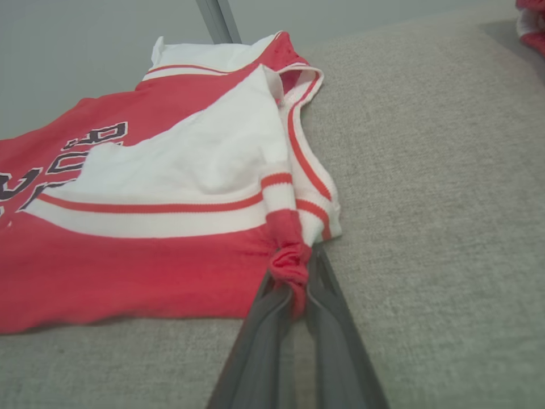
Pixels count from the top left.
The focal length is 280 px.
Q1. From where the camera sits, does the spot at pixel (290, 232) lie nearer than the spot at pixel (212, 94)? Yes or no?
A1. yes

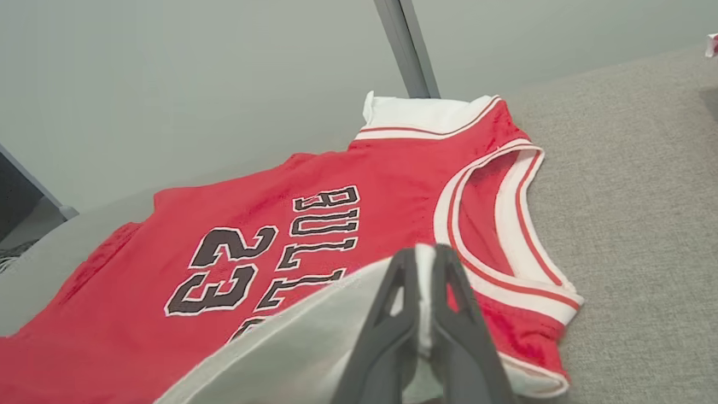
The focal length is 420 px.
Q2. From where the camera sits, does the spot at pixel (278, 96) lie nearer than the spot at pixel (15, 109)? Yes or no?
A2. yes

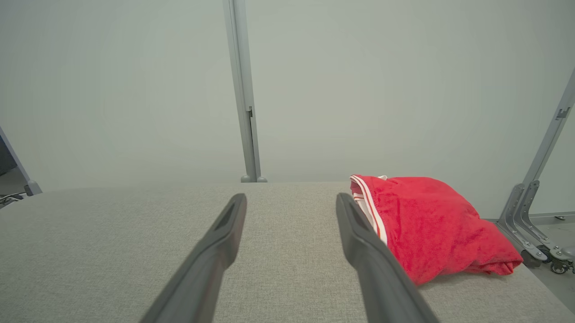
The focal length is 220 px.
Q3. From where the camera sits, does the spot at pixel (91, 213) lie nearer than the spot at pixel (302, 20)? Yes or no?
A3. yes

